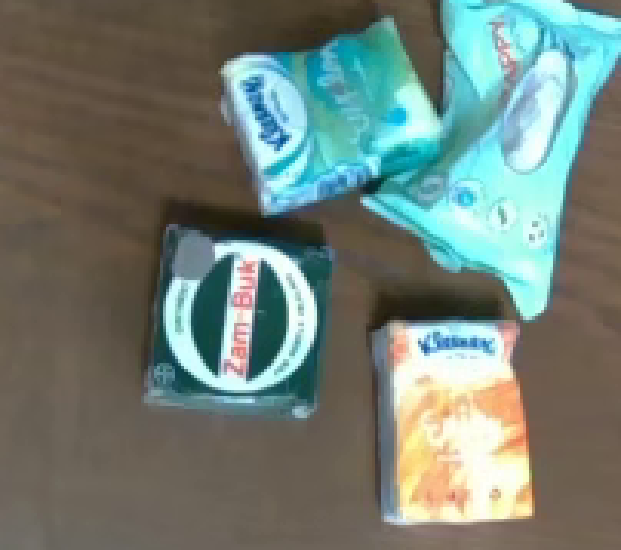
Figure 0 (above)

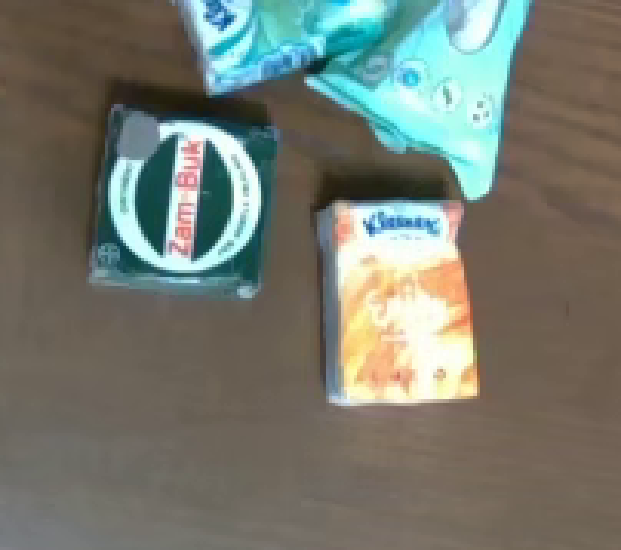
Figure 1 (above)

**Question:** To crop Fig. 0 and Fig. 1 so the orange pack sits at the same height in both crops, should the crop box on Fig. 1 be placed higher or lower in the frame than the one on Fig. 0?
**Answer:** higher

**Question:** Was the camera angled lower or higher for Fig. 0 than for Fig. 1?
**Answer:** higher

